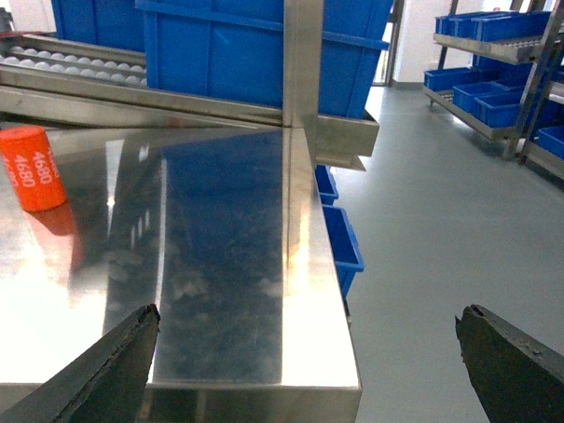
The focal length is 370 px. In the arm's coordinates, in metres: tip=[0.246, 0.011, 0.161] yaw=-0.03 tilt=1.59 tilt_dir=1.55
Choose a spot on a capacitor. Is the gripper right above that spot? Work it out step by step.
Capacitor: pixel (30, 169)
Where the gripper would land: below the image
Gap right in the image ≈ -0.271 m
Gap up in the image ≈ 0.293 m
Image right, in the arm's axes = (cos(yaw), sin(yaw)) = (cos(-0.03), sin(-0.03)) = (1.000, -0.030)
Image up, in the arm's axes = (-sin(yaw), cos(yaw)) = (0.030, 1.000)
Move = gap right × image right + gap up × image up = -0.271 × (1.000, -0.030) + 0.293 × (0.030, 1.000) = (-0.262, 0.301) m
Goal = tip + move = (0.246, 0.011) + (-0.262, 0.301) = (-0.016, 0.312) m
Distance to move = √((-0.262)² + 0.301²) = 0.399 m
Lined up (within 0.02 m)? 0.399 ≥ 0.02, so no
